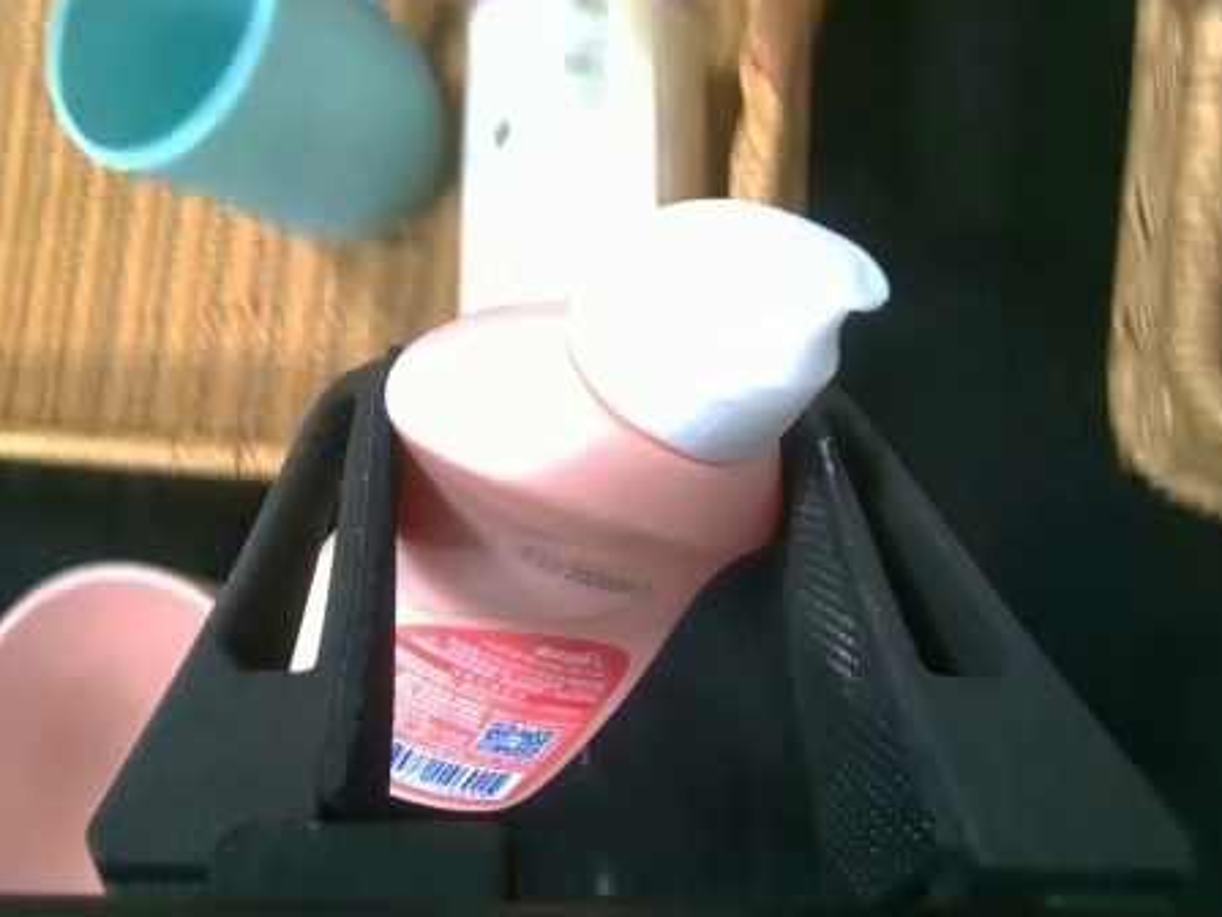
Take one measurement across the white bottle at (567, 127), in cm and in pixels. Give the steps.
Real span ≈ 6.0 cm
Edge pixels: (465, 125), (703, 130)
Span in pixels = sqrt((703 - 465)^2 + (130 - 125)^2) = 238 px
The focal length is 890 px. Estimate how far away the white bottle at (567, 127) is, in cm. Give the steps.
Depth = focal length * real span / span in pixels = 890 * 6.0 / 238 = 22.4 cm
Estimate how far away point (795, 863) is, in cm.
23.3
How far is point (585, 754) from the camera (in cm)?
26.2
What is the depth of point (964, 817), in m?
0.063
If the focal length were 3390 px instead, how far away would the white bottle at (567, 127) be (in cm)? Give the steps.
Depth = focal length * real span / span in pixels = 3390 * 6.0 / 238 = 85.5 cm
